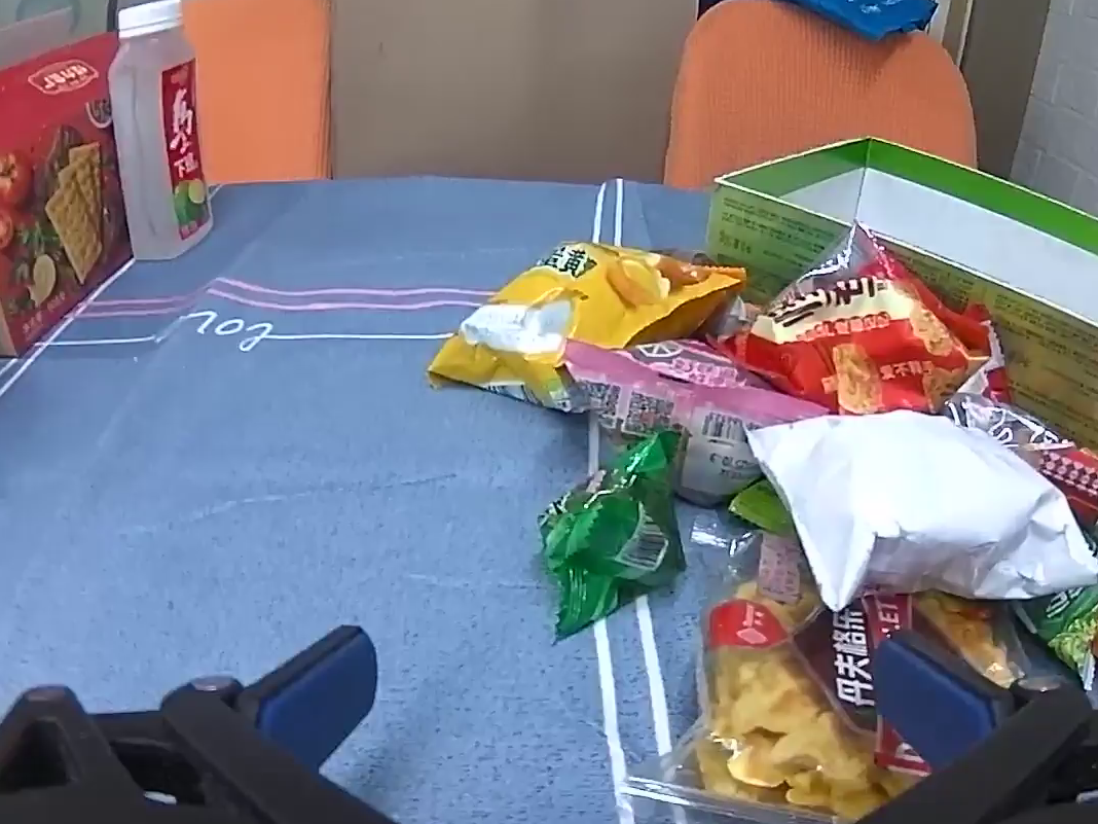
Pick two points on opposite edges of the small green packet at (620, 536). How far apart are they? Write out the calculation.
Actual span ≈ 3.7 cm
Edge pixels: (588, 478), (651, 592)
Apparent span = sqrt((651 - 588)^2 + (592 - 478)^2) = 130 px
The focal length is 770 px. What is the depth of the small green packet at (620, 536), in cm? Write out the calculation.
Distance from the camera = focal length * actual span / apparent span = 770 * 3.7 / 130 = 21.9 cm
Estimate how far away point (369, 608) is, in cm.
20.6
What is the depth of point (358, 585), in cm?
21.2
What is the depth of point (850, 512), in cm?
16.6
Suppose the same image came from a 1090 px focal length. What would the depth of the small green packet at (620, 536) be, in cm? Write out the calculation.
Distance from the camera = focal length * actual span / apparent span = 1090 * 3.7 / 130 = 31.0 cm
